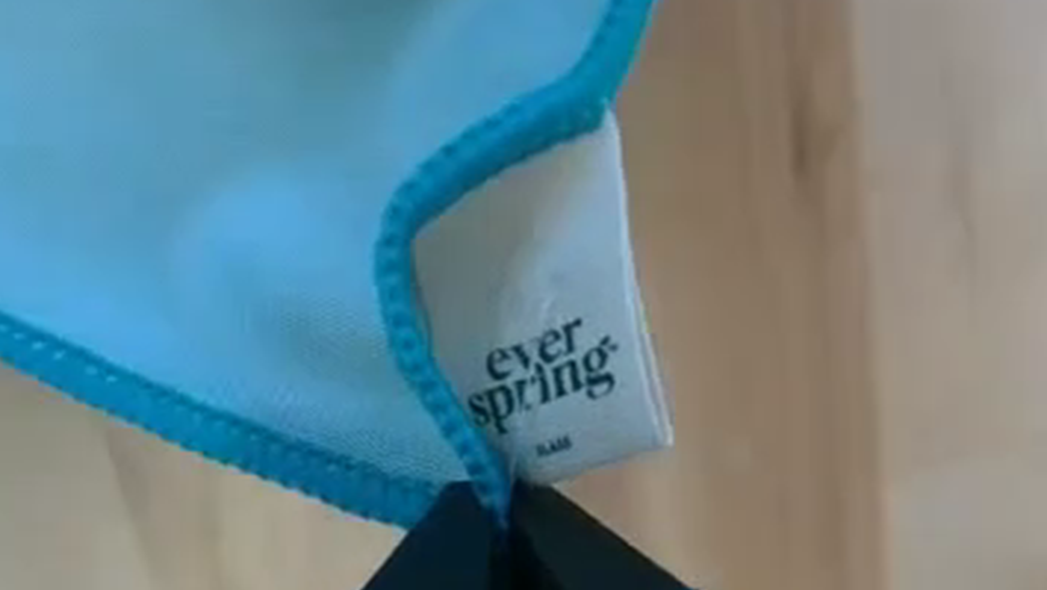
Would the small white tag at [526, 255] turn out narrow enough for fingers spreading to 5 centimeters? (yes/no) Yes
Which way along the image's horizontal axis does the small white tag at [526, 255] need to go to meet the light blue towel at [81, 69]? Reply with left or right. Left
To be placed on the light blue towel at [81, 69], does the small white tag at [526, 255] have to go down or up in the frame? Up
